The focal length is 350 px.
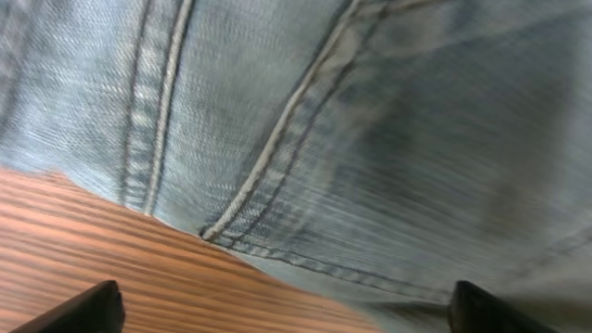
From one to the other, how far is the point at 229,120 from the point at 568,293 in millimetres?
223

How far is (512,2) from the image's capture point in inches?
5.10

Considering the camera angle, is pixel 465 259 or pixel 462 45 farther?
pixel 465 259

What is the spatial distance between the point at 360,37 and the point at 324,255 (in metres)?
0.102

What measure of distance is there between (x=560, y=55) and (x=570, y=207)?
8.2 centimetres

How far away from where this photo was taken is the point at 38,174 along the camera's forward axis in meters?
0.143

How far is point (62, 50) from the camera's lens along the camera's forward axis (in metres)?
0.121

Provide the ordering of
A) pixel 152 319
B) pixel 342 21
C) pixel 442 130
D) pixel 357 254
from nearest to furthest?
pixel 342 21
pixel 442 130
pixel 357 254
pixel 152 319

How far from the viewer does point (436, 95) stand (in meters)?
0.145

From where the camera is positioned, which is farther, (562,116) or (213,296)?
(213,296)

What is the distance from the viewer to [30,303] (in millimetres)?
180

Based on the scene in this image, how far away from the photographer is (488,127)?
0.491 feet

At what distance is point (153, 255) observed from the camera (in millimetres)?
172

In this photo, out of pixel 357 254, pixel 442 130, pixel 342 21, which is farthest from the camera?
pixel 357 254

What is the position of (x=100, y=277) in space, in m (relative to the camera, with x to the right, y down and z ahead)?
(-0.100, 0.057, 0.176)

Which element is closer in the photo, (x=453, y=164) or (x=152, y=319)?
(x=453, y=164)

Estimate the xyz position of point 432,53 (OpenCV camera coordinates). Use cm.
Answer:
(5.2, -4.3, 13.6)

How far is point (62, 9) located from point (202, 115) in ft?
0.185

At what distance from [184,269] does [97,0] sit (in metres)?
0.125

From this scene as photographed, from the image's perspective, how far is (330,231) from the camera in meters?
0.169

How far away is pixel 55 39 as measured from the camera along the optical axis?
11.9 centimetres

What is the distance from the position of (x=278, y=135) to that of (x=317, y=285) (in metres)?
0.089

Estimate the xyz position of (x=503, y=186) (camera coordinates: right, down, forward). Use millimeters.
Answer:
(97, 9, 166)
